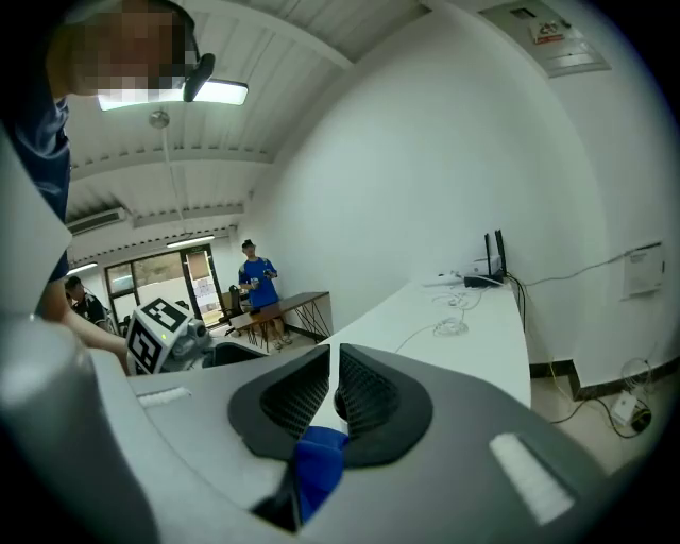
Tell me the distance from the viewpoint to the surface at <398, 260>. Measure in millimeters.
1061
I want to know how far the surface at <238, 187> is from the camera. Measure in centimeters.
241.7
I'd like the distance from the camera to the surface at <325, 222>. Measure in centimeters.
145.5
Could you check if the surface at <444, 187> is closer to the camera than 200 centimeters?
Yes.
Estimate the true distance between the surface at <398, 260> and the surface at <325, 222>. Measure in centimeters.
76.1
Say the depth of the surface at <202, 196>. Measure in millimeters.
2179
